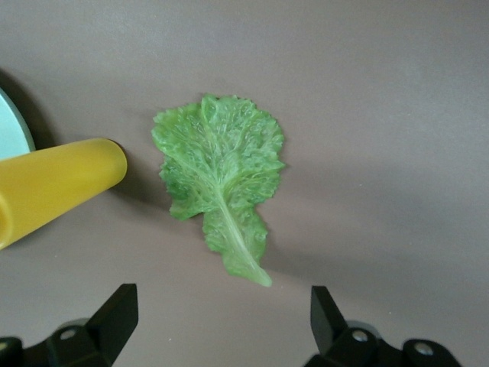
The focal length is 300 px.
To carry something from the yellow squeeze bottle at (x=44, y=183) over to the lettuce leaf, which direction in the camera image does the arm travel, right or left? right
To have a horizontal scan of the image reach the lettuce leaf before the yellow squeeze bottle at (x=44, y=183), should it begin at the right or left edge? right
